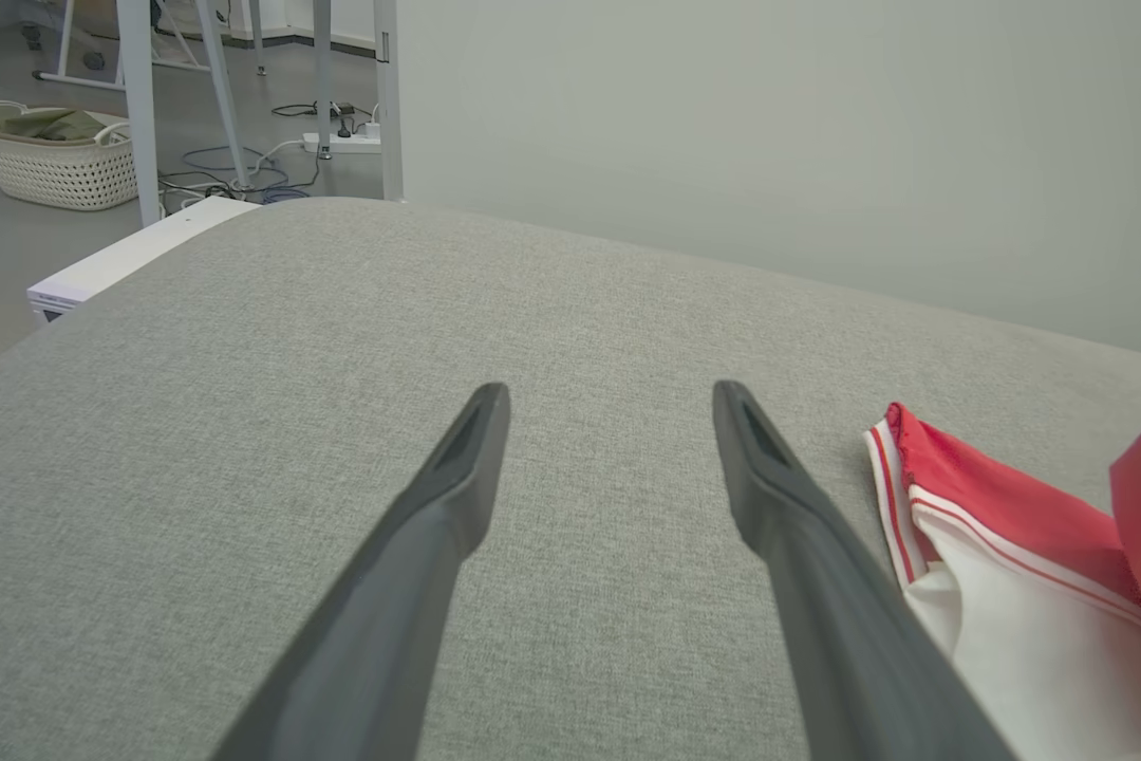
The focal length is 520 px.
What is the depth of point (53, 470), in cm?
20.6
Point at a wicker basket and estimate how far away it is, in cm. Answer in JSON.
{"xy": [53, 160], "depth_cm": 92.5}
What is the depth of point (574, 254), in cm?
43.3
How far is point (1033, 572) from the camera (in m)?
0.219
